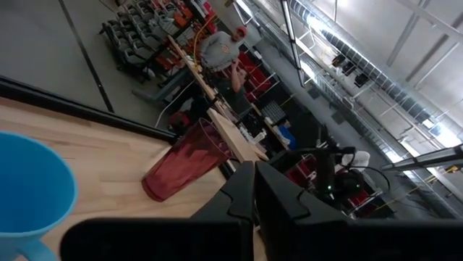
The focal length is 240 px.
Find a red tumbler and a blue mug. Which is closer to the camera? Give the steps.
Red tumbler: at (200, 151), depth ~ 39.8 cm
Blue mug: at (37, 180), depth ~ 20.0 cm
Comparison: 20.0 < 39.8
Answer: blue mug
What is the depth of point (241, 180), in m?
0.082
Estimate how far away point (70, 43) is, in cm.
259.1
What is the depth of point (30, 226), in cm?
19.9
